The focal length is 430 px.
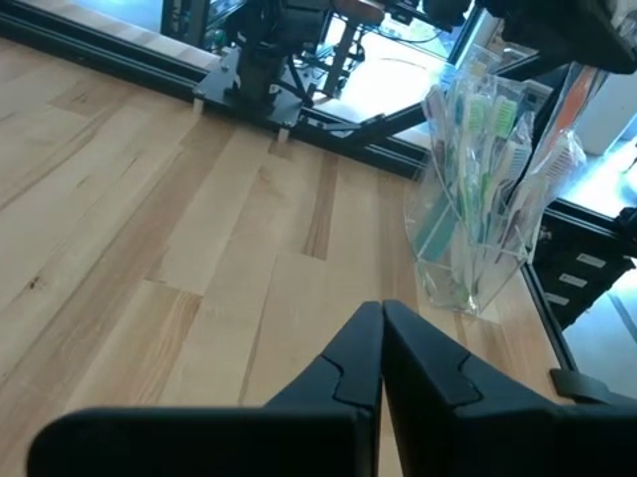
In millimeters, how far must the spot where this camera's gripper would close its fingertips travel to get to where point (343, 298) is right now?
257

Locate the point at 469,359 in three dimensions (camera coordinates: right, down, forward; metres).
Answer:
(0.025, 0.020, 0.070)

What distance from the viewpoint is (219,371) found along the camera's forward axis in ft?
0.914

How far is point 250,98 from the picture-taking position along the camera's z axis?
53.0cm

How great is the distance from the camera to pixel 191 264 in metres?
0.342

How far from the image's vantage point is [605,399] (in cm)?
35.1

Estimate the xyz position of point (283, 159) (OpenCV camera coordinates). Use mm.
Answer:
(-41, -93, 509)

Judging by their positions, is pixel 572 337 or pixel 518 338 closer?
pixel 518 338

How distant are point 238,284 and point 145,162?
172 millimetres

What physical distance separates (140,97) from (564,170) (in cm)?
45.8

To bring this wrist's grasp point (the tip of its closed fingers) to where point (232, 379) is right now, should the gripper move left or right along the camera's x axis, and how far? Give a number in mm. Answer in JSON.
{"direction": "left", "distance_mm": 71}

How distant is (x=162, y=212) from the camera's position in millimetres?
377

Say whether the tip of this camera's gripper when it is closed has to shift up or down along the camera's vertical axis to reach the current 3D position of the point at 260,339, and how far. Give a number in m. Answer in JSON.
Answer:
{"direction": "down", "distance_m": 0.052}

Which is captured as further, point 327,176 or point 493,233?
point 327,176

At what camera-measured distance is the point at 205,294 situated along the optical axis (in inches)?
12.70

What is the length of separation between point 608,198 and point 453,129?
11.342 ft

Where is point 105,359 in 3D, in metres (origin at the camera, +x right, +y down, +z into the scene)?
(-0.127, 0.073, 0.263)

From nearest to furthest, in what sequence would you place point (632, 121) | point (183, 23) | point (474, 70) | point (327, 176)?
point (474, 70) < point (327, 176) < point (183, 23) < point (632, 121)

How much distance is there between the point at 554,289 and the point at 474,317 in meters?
0.328

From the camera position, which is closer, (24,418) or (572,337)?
(24,418)

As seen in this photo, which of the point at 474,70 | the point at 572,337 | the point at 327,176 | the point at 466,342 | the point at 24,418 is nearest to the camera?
the point at 24,418

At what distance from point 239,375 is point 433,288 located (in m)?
0.208

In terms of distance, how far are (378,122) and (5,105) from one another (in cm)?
39.2

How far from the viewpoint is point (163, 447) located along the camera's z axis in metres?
0.036

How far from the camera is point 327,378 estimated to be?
0.214 feet

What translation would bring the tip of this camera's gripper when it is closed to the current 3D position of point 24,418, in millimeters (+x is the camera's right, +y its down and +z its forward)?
(-167, 72, 118)

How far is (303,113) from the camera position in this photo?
1.860 ft
